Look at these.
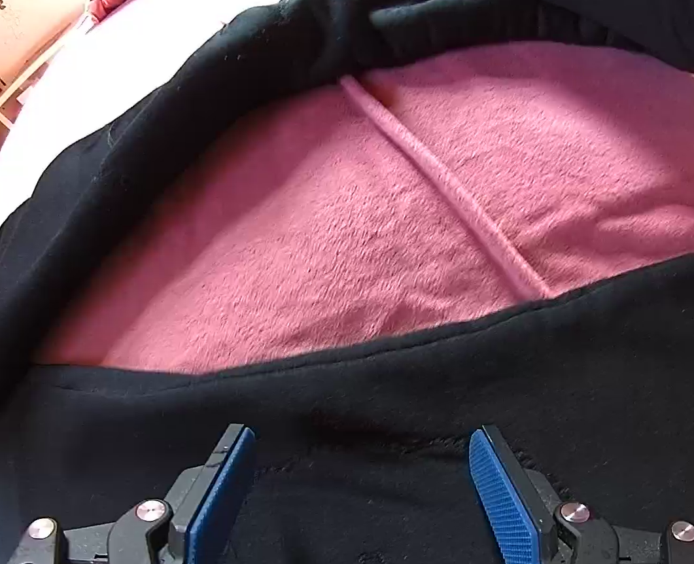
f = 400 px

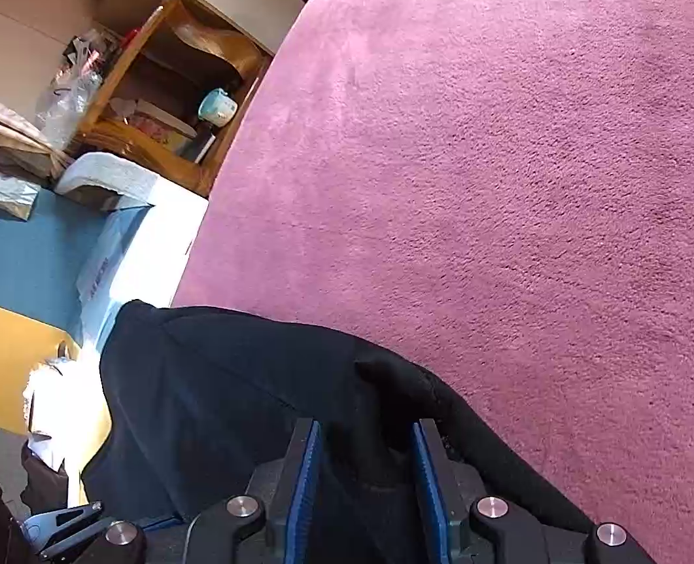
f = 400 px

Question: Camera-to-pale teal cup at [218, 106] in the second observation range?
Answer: 1086 mm

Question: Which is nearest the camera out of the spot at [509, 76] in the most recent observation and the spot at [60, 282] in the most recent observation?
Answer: the spot at [509, 76] in the most recent observation

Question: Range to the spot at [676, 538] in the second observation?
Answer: 69 mm

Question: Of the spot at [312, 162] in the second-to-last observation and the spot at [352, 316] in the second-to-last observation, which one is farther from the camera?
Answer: the spot at [312, 162] in the second-to-last observation

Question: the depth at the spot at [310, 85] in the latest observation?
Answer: 274 mm

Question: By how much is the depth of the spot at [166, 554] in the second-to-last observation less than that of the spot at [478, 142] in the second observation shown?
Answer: 107 mm

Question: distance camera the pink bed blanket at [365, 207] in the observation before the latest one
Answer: 180 mm

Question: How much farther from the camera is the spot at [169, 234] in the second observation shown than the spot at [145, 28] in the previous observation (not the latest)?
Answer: 294 mm

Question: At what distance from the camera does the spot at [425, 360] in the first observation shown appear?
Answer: 133 mm

